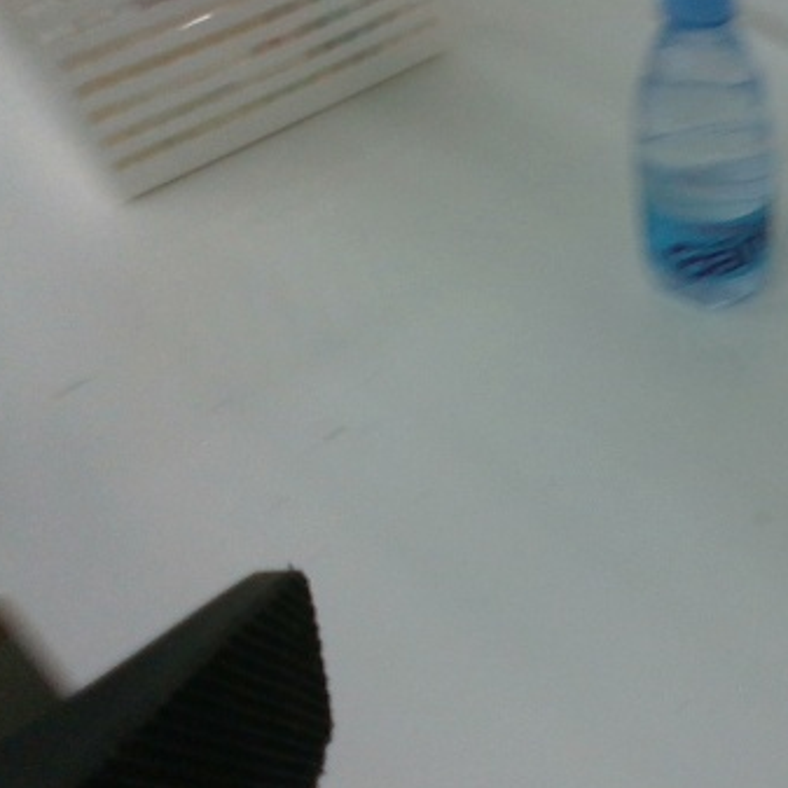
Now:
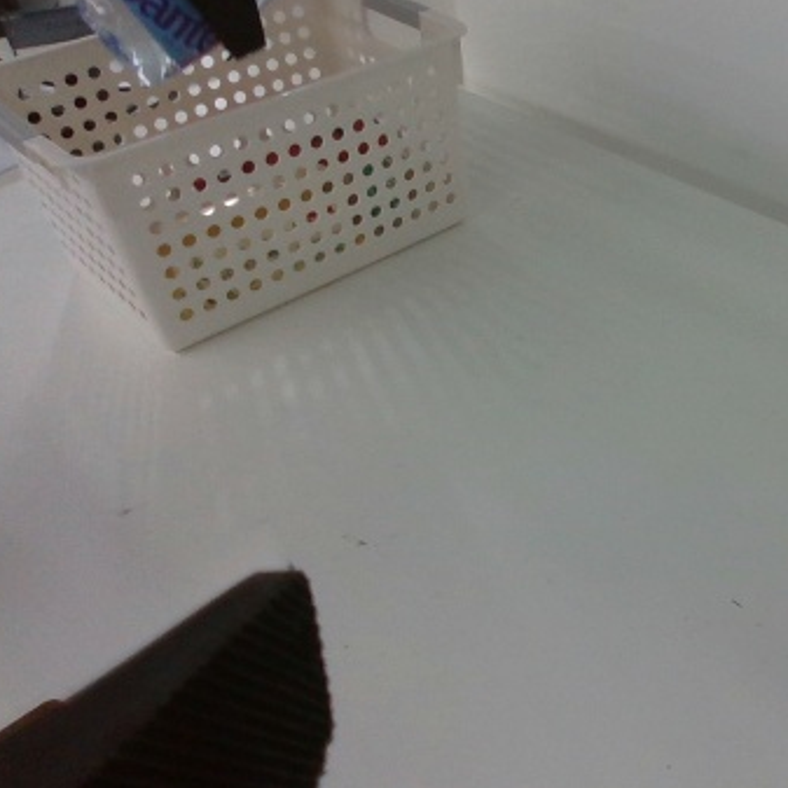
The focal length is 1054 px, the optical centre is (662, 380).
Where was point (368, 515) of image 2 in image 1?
[340, 402]
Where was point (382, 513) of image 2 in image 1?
[356, 399]
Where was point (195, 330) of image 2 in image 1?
[136, 182]
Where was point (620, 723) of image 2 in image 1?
[624, 649]
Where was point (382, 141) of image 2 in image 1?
out of view
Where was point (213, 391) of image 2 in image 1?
[165, 253]
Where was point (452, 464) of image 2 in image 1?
[434, 342]
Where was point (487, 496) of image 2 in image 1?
[474, 381]
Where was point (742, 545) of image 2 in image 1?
[762, 441]
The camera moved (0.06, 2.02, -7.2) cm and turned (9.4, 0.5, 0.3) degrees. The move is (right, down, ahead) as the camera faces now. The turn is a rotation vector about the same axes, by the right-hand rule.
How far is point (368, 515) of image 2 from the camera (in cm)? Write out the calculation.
In image 1: (340, 402)
Lens distortion: small
Without the rotation = (340, 402) rotated by (-9.4, -0.5, -0.3) degrees = (325, 579)
Disparity in y = 579 − 515 = 64 px
Pixels from centre = 579 − 380 = 199 px
Depth = (focal length × move down − pixels from centre × move ahead) / disparity = (1054 × 2.02 − 199 × (-7.2)) / 64 = (2129.08 − (-1432.8)) / 64 = 3561.88 / 64 = 55.7 cm
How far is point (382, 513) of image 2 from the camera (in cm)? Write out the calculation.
In image 1: (356, 399)
Lens distortion: small
Without the rotation = (356, 399) rotated by (-9.4, -0.5, -0.3) degrees = (341, 576)
Disparity in y = 576 − 513 = 63 px
Pixels from centre = 576 − 380 = 196 px
Depth = (focal length × move down − pixels from centre × move ahead) / disparity = (1054 × 2.02 − 196 × (-7.2)) / 63 = (2129.08 − (-1411.2)) / 63 = 3540.28 / 63 = 56.2 cm
